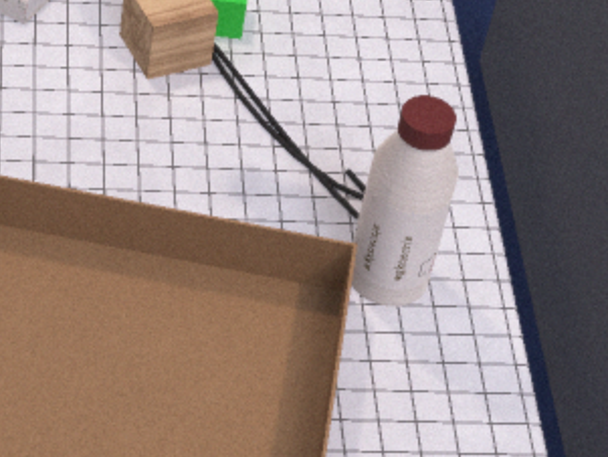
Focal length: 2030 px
Query: Give the depth of the bottle at (407, 205) relative to the camera. (Unit: meters) No need to be exact.
Result: 1.1 m
Query: the depth at the spot at pixel (69, 185), in meters? No need to be exact.
Result: 1.2 m
Query: how far between the spot at pixel (69, 185) and the bottle at (407, 205)
(Unit: meters) No need to be exact.
Result: 0.2 m
Query: Find the real distance, not the image one, between the spot at pixel (249, 449) and the block at (168, 23). (Unit: meters) No need to be exact.
Result: 0.3 m
Query: Tell me how far into the scene the spot at pixel (249, 449) sits, measured from the camera. (Unit: meters) No need to be exact.
Result: 1.1 m
